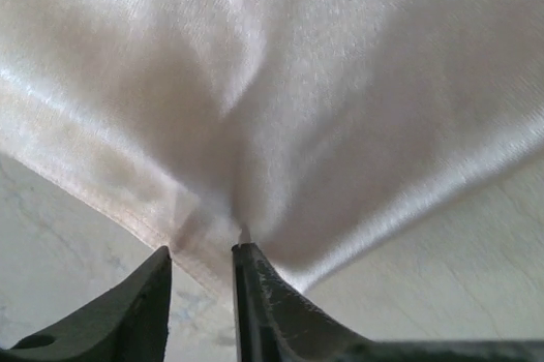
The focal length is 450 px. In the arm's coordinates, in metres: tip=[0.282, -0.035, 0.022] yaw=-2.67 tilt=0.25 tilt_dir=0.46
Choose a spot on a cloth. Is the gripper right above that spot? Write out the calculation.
Cloth: pixel (278, 82)
Spot straight below the gripper: (216, 233)
Offset right in the image ~ 0.016 m
Offset up in the image ~ 0.065 m
Image right, in the arm's axes = (cos(yaw), sin(yaw)) = (cos(-2.67), sin(-2.67)) = (-0.891, -0.454)
Image up, in the arm's axes = (-sin(yaw), cos(yaw)) = (0.454, -0.891)
Move = offset right * image right + offset up * image up = 0.016 * (-0.891, -0.454) + 0.065 * (0.454, -0.891) = (0.015, -0.065) m
Goal = tip + move = (0.282, -0.035) + (0.015, -0.065) = (0.297, -0.100) m
Distance to move = sqrt(0.015**2 + (-0.065)**2) = 0.067 m
Lined up (within 0.02 m)? 0.067 >= 0.02, so no
